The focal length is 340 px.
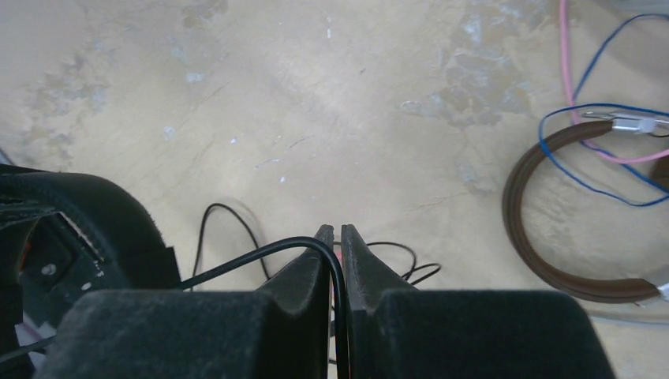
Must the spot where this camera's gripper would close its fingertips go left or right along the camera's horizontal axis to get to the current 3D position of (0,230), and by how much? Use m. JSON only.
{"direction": "left", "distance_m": 0.195}

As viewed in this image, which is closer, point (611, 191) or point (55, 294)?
point (611, 191)

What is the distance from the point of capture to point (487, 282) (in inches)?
12.74

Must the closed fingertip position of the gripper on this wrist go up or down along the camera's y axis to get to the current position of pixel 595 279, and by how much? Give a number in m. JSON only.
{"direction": "down", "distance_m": 0.057}

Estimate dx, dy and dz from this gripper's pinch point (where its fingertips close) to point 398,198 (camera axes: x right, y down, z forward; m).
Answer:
(0.059, -0.012, 0.189)

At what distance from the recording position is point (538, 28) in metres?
0.304

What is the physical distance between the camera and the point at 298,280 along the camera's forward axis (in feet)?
0.276

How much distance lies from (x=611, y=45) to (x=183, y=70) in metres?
0.423

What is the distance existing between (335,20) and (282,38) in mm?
58

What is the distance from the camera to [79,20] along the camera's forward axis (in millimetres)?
415

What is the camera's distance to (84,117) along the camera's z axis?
1.379ft

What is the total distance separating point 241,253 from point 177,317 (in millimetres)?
364

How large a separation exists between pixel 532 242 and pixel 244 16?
0.370 meters

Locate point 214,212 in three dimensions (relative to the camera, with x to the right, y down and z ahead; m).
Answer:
(-0.143, 0.020, 0.385)

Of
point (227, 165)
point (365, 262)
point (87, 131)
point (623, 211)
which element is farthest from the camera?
point (87, 131)

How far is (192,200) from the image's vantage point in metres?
0.391

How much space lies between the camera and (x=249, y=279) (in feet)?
1.246

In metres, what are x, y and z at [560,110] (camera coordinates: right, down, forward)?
(0.188, -0.072, 0.291)

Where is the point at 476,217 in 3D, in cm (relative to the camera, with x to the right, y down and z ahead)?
(12.8, 2.1, 32.3)

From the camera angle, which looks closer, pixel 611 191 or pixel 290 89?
pixel 611 191

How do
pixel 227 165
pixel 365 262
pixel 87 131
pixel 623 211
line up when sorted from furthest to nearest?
pixel 87 131
pixel 227 165
pixel 623 211
pixel 365 262

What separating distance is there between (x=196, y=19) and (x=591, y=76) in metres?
0.401

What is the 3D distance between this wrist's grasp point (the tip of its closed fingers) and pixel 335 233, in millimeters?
207

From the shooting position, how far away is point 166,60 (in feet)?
1.281

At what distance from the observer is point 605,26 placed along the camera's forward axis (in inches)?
11.50

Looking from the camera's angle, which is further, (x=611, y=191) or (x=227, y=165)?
(x=227, y=165)

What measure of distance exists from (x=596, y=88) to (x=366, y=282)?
12.77 inches
